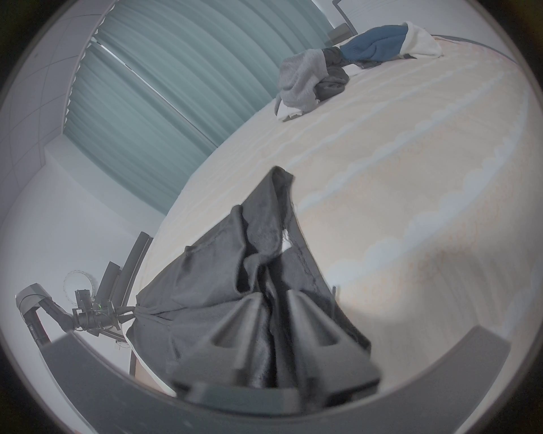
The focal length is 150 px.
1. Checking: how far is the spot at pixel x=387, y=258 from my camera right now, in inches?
2.8in
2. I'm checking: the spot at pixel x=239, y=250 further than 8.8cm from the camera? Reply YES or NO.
YES
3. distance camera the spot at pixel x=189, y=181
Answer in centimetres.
119.9cm
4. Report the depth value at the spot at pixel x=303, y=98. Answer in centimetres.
24.4cm
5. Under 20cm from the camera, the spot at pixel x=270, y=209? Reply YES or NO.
YES
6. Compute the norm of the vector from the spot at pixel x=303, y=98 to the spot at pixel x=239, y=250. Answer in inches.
12.2in
